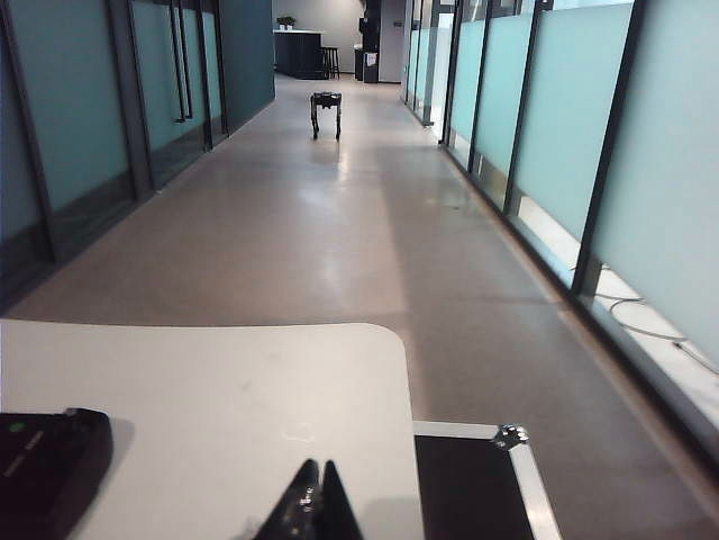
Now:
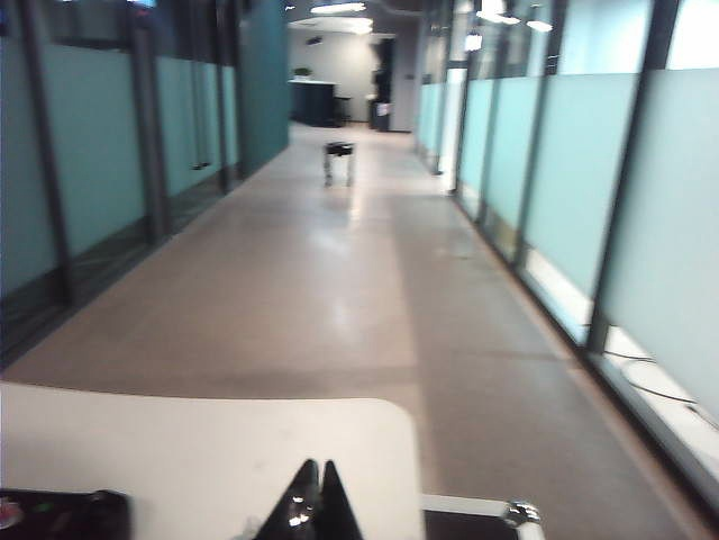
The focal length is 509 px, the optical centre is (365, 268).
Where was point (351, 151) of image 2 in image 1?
[339, 102]
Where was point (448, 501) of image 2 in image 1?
[440, 426]
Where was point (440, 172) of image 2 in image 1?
[431, 123]
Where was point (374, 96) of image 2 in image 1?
[362, 45]
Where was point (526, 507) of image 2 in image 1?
[517, 430]
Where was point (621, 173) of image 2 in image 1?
[614, 111]
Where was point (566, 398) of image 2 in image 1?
[556, 340]
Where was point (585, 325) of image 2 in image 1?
[575, 269]
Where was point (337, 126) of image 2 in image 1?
[324, 78]
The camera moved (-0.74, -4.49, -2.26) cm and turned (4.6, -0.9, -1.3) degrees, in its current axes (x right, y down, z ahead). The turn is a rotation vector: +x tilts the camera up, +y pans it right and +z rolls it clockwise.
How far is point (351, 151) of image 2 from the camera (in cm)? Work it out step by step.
Match in image 1: (339, 102)
Lens distortion: small
Without the rotation = (339, 102) rotated by (-4.6, 0.9, 1.3) degrees = (351, 146)
Disparity in y = 146 - 151 = -5 px, too small to triangulate
Depth ≈ 551.2 cm
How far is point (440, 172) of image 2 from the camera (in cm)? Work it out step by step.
Match in image 1: (431, 123)
Lens distortion: small
Without the rotation = (431, 123) rotated by (-4.6, 0.9, 1.3) degrees = (441, 168)
Disparity in y = 168 - 172 = -4 px, too small to triangulate
Depth ≈ 574.8 cm
